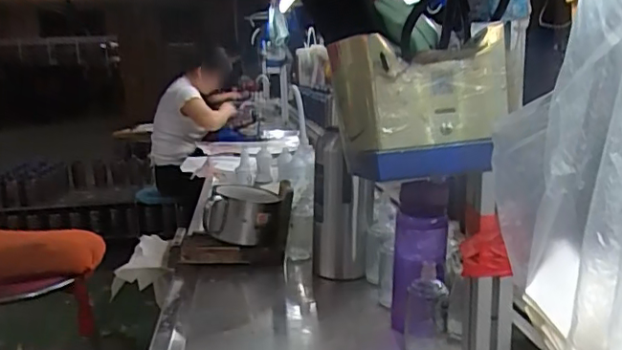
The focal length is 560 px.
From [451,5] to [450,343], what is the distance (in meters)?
0.460

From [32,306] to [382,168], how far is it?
7.046 ft

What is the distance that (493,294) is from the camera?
2.011 feet

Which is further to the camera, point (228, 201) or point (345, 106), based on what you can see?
point (228, 201)

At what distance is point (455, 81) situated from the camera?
529 mm

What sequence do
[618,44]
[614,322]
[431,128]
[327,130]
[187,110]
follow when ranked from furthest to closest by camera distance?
1. [187,110]
2. [327,130]
3. [431,128]
4. [618,44]
5. [614,322]

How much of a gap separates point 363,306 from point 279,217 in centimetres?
24.8

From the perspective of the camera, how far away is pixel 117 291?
2.201 meters

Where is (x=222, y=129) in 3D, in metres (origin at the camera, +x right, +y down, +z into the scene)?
(-0.429, -0.221, 2.694)

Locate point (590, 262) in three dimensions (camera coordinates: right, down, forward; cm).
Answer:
(15.7, 4.9, 31.2)

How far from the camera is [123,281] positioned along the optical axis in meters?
2.164

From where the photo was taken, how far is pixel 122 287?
2.177 m

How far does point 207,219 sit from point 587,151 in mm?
795

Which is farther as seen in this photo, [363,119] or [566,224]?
[363,119]

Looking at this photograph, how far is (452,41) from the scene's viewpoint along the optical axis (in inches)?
20.12

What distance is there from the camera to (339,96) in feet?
1.843

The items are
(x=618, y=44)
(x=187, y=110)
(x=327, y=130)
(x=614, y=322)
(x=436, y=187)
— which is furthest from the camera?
(x=187, y=110)

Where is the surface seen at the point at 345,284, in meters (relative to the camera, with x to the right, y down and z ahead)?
(0.061, 0.190, 0.962)

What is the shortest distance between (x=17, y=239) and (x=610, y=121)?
1.720 metres

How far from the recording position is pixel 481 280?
0.600 meters

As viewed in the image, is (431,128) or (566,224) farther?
(431,128)

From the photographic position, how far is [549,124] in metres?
0.346

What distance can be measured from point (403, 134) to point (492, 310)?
241 millimetres
